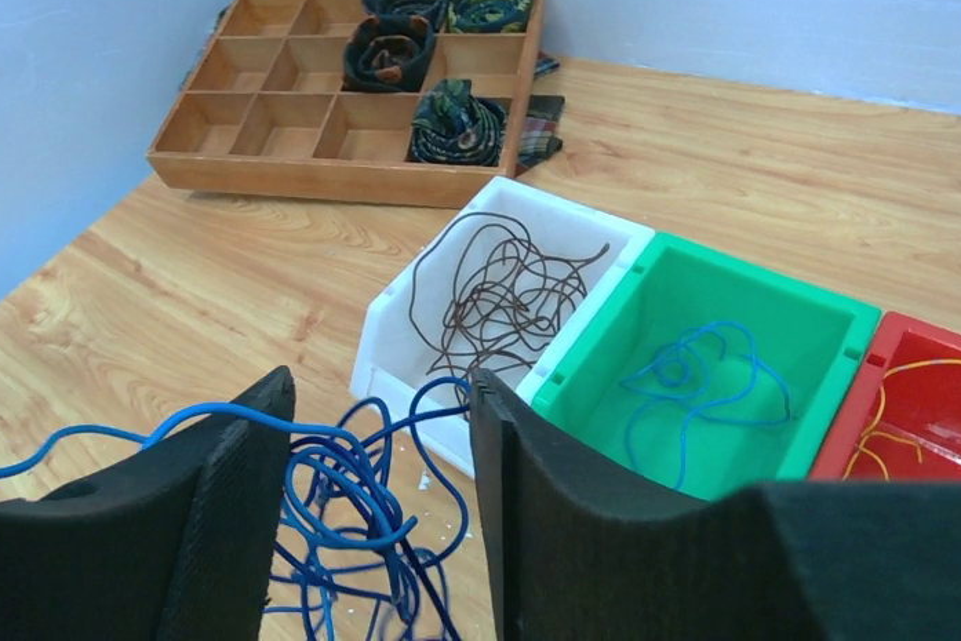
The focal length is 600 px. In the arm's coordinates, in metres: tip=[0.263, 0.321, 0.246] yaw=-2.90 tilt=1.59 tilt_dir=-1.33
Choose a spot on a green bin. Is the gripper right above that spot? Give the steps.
Green bin: pixel (600, 393)
Spot straight below the gripper: (485, 620)
Offset right in the picture ≈ 0.085 m
Offset up in the picture ≈ 0.122 m
Picture right, in the arm's axes = (cos(yaw), sin(yaw)) = (cos(-2.90), sin(-2.90)) = (-0.971, -0.239)
Picture up, in the arm's axes = (-sin(yaw), cos(yaw)) = (0.239, -0.971)
Move = offset right · picture right + offset up · picture up = 0.085 · (-0.971, -0.239) + 0.122 · (0.239, -0.971) = (-0.053, -0.139) m
Goal = tip + move = (0.263, 0.321) + (-0.053, -0.139) = (0.210, 0.182) m
Length of the move = √((-0.053)² + (-0.139)²) = 0.149 m
Lined up (within 0.02 m)? 0.149 ≥ 0.02, so no
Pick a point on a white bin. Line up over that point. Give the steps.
White bin: pixel (403, 328)
Spot straight below the gripper: (485, 620)
Offset right in the picture ≈ -0.035 m
Offset up in the picture ≈ 0.166 m
Picture right, in the arm's axes = (cos(yaw), sin(yaw)) = (cos(-2.90), sin(-2.90)) = (-0.971, -0.239)
Picture up, in the arm's axes = (-sin(yaw), cos(yaw)) = (0.239, -0.971)
Move = offset right · picture right + offset up · picture up = -0.035 · (-0.971, -0.239) + 0.166 · (0.239, -0.971) = (0.074, -0.153) m
Goal = tip + move = (0.263, 0.321) + (0.074, -0.153) = (0.337, 0.168) m
Length of the move = √(0.074² + (-0.153)²) = 0.170 m
Lined up already (within 0.02 m)? 0.170 ≥ 0.02, so no
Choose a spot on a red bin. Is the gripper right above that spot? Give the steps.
Red bin: pixel (855, 421)
Spot straight below the gripper: (485, 620)
Offset right in the picture ≈ 0.184 m
Offset up in the picture ≈ 0.057 m
Picture right, in the arm's axes = (cos(yaw), sin(yaw)) = (cos(-2.90), sin(-2.90)) = (-0.971, -0.239)
Picture up, in the arm's axes = (-sin(yaw), cos(yaw)) = (0.239, -0.971)
Move = offset right · picture right + offset up · picture up = 0.184 · (-0.971, -0.239) + 0.057 · (0.239, -0.971) = (-0.165, -0.099) m
Goal = tip + move = (0.263, 0.321) + (-0.165, -0.099) = (0.098, 0.222) m
Length of the move = √((-0.165)² + (-0.099)²) = 0.192 m
Lined up (within 0.02 m)? 0.192 ≥ 0.02, so no
